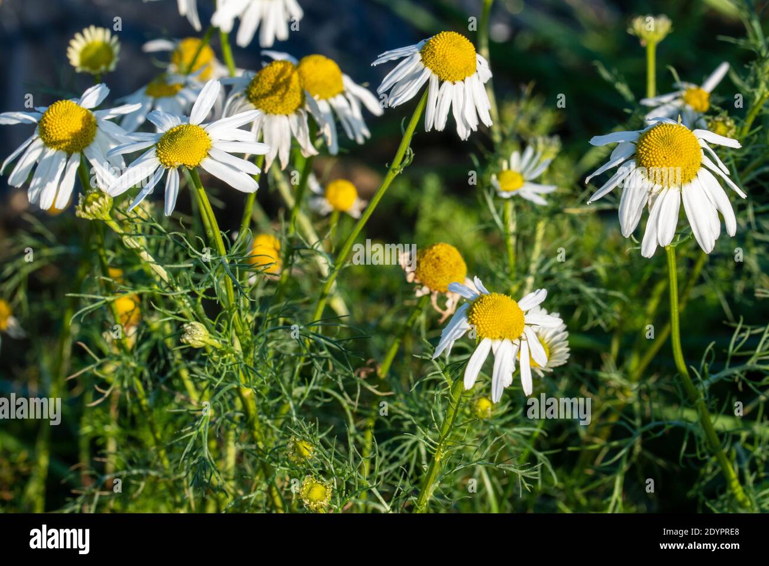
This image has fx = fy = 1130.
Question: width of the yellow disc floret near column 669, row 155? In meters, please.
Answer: 0.014 meters

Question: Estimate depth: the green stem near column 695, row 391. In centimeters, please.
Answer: 26.0 centimeters

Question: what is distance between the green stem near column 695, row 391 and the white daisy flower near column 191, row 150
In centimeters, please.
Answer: 12.6 centimeters

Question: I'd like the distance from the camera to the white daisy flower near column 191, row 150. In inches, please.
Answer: 9.2 inches

